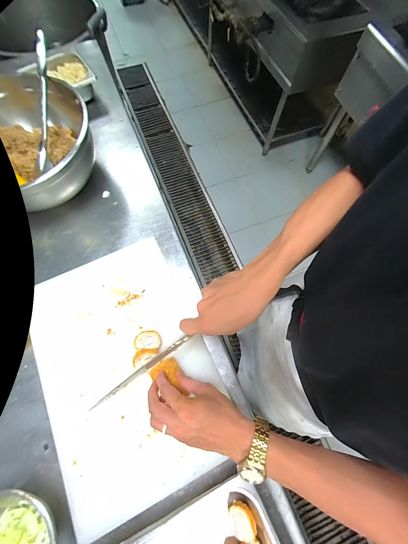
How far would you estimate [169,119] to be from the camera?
2.05m

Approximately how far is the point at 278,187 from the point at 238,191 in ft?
1.08

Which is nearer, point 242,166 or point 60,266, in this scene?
point 60,266

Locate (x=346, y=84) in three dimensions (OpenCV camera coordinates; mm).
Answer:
(723, -953, 1106)

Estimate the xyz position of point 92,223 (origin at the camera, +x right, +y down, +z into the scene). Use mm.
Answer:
(-277, -120, 540)

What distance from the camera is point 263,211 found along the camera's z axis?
1.67 meters

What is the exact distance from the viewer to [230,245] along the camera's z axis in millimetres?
1515

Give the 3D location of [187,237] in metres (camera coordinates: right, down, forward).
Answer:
(-0.115, -0.246, 1.549)

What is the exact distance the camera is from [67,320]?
1.482 ft

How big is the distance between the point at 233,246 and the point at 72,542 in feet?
4.51

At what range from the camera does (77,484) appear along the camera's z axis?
1.214ft

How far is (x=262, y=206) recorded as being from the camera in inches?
65.51

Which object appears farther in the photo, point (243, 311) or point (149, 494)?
point (149, 494)

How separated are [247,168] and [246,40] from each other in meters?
0.72

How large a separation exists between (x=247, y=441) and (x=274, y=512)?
0.695 ft

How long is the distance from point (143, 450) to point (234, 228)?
1.38 meters

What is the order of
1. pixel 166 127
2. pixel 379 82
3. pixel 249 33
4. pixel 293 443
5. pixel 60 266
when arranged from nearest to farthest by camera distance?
pixel 293 443, pixel 60 266, pixel 379 82, pixel 249 33, pixel 166 127

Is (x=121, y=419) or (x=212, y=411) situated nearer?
(x=212, y=411)

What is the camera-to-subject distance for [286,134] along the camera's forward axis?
1.72 m

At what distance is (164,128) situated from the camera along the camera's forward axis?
199.9 cm

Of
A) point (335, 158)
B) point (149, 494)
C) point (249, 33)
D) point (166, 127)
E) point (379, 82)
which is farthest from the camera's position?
point (166, 127)

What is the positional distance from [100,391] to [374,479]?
16.59 inches

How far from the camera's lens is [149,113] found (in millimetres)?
2069
